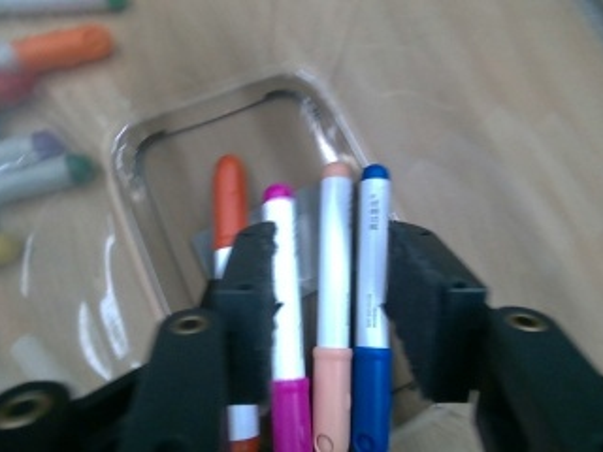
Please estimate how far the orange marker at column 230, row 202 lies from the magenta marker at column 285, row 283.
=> 4.6 centimetres
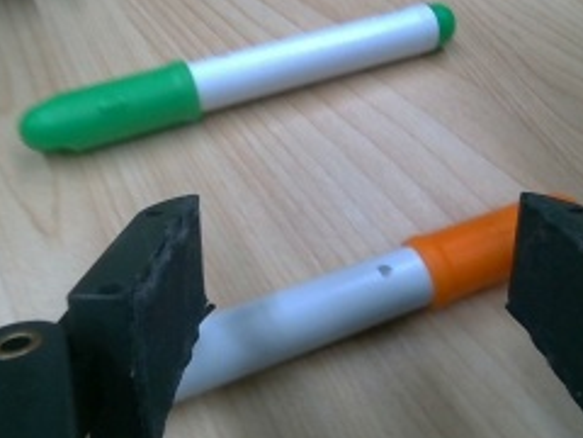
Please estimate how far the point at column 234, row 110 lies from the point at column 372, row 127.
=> 4.2 centimetres
